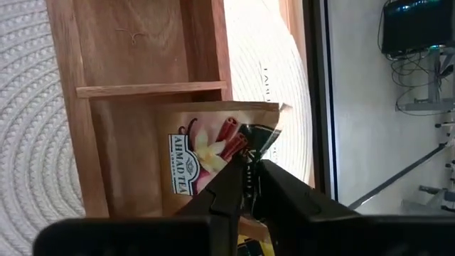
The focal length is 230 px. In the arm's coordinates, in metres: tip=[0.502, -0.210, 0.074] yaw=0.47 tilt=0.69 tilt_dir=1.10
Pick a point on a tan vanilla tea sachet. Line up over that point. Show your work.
Tan vanilla tea sachet: pixel (212, 153)
Where the gripper would land: (190, 156)
Offset right in the image: about -0.015 m, after correcting for the viewing angle (in raw pixels, the point is right of the landing spot)
Offset up in the image: about 0.006 m
Image right, in the arm's axes = (cos(yaw), sin(yaw)) = (cos(0.47), sin(0.47)) = (0.892, 0.453)
Image up, in the arm's axes = (-sin(yaw), cos(yaw)) = (-0.453, 0.892)
Move = offset right * image right + offset up * image up = -0.015 * (0.892, 0.453) + 0.006 * (-0.453, 0.892) = (-0.016, -0.001) m
Target = tip + move = (0.502, -0.210) + (-0.016, -0.001) = (0.486, -0.211) m
Distance to move = sqrt((-0.016)^2 + (-0.001)^2) = 0.016 m
Lined up before moving (within 0.02 m)? 0.016 < 0.02, so yes
